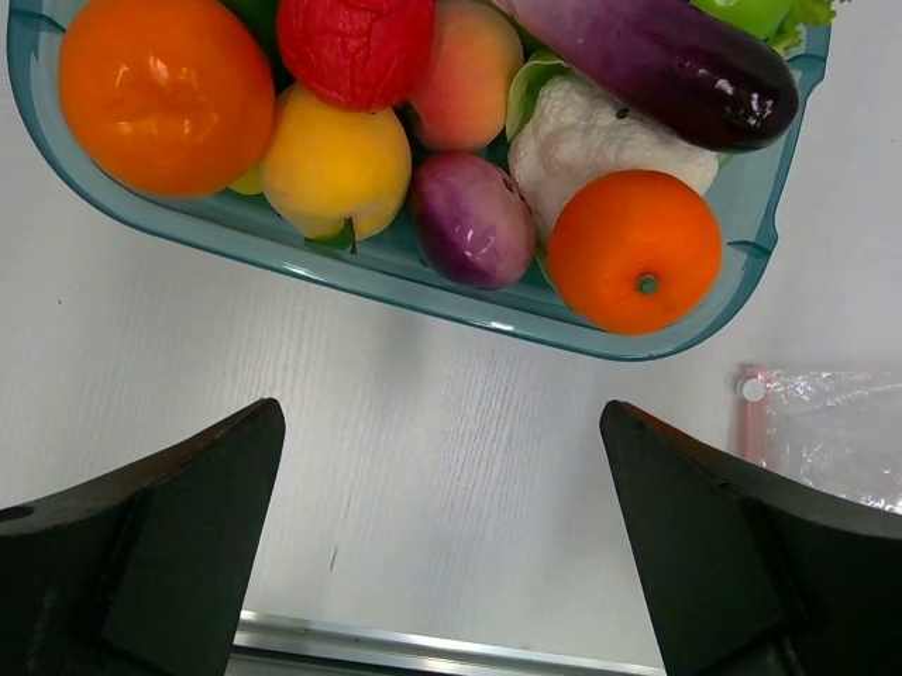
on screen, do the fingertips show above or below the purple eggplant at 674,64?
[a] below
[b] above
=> [a]
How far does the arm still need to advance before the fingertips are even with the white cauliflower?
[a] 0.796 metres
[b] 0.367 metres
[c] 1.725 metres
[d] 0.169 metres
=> [d]
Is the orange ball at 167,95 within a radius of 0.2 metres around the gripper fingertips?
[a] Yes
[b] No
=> [a]
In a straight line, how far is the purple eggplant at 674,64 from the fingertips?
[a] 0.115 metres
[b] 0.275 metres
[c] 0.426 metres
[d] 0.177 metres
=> [d]
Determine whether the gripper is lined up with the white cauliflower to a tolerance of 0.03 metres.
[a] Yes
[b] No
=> [b]
